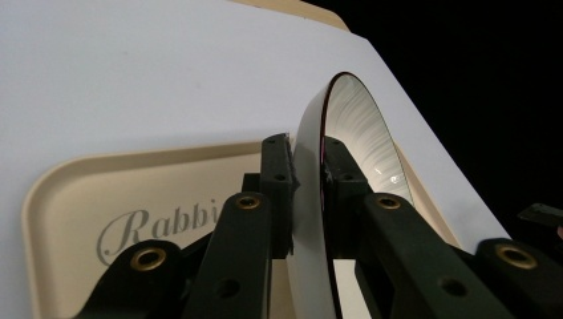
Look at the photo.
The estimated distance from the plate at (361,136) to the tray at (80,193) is 0.18 m.
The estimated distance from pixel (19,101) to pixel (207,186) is 0.13 m.
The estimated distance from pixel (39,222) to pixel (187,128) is 0.11 m.
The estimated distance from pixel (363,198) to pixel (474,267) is 0.03 m.
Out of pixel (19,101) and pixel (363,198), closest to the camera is pixel (363,198).
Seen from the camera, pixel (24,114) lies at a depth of 0.17 m.
